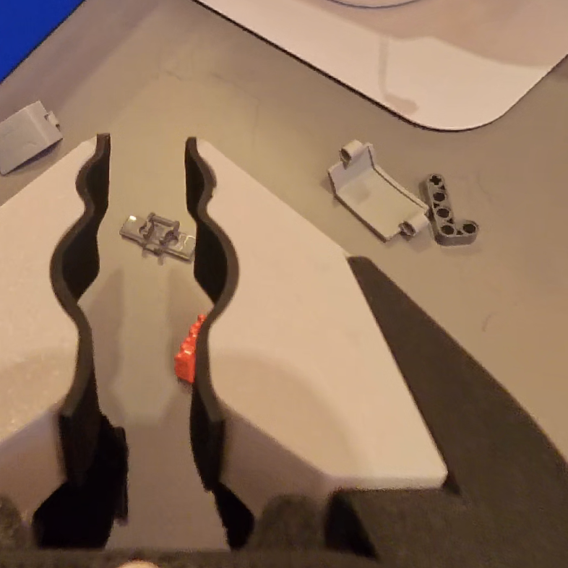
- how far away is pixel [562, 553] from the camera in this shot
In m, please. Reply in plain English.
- Pixel [562, 553] is at a depth of 0.069 m.
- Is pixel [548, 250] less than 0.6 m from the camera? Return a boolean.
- true
